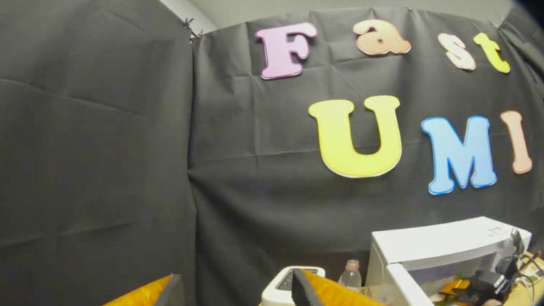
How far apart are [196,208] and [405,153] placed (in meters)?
0.843

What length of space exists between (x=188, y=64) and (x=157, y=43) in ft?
0.783

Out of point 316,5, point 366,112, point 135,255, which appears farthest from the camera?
point 316,5

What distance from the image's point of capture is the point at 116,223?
528 millimetres

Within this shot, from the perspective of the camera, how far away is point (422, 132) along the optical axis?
0.770 meters

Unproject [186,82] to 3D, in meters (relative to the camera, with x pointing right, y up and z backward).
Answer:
(-0.388, 0.385, -1.013)

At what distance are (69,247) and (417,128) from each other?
1.186 meters

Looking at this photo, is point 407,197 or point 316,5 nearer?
point 407,197

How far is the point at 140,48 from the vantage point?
0.745 m

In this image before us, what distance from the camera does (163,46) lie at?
88.8cm

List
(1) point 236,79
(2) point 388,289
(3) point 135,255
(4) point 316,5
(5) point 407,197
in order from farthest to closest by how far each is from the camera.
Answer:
(4) point 316,5 > (1) point 236,79 > (5) point 407,197 > (3) point 135,255 > (2) point 388,289

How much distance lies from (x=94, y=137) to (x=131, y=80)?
29.5cm

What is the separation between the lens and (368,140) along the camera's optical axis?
0.815m

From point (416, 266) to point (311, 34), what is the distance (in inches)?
43.66

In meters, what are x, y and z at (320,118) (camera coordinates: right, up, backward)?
(0.186, 0.151, -0.873)

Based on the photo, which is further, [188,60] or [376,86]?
[188,60]

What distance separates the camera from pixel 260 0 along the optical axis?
2.062 metres

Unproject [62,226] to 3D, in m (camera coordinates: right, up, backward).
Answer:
(-0.496, -0.195, -0.368)

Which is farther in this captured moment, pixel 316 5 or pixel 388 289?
pixel 316 5

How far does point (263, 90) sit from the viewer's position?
3.195 feet

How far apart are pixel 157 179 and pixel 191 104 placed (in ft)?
1.496

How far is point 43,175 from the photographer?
0.355 m

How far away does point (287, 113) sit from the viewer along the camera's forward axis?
2.990 ft
